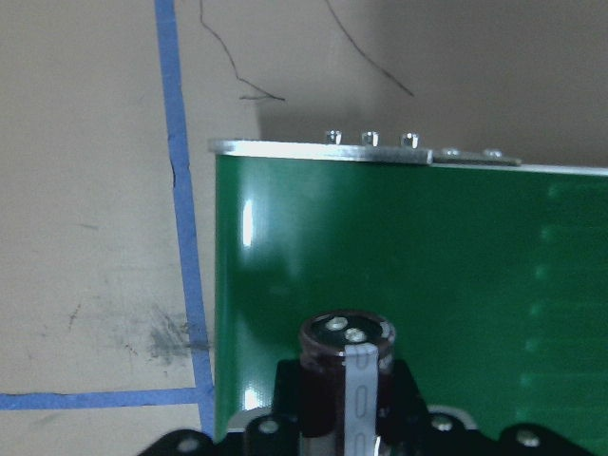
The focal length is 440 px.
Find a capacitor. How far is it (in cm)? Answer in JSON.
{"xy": [347, 344], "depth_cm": 13.7}
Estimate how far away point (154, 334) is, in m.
0.251
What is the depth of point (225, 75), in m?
0.223
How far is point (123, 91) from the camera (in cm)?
22.6
